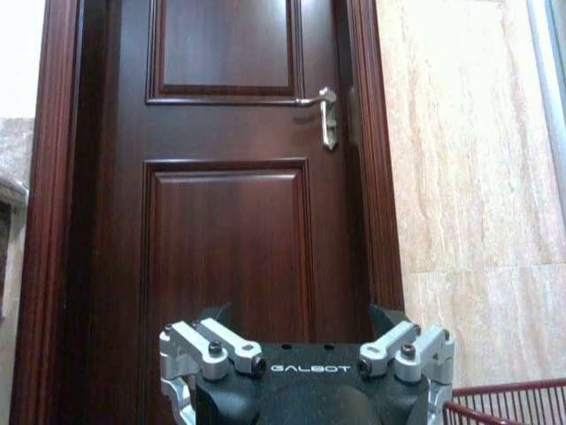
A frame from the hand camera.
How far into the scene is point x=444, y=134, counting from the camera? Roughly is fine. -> about 788 mm
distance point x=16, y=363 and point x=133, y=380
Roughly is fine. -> about 220 mm
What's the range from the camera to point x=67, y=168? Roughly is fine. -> about 635 mm
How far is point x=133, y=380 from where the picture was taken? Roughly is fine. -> about 693 mm
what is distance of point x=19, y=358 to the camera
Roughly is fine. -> about 561 mm
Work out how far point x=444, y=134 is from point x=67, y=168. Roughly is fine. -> about 937 mm
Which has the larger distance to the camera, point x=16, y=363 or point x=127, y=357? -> point x=127, y=357
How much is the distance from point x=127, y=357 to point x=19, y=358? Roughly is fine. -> about 199 mm
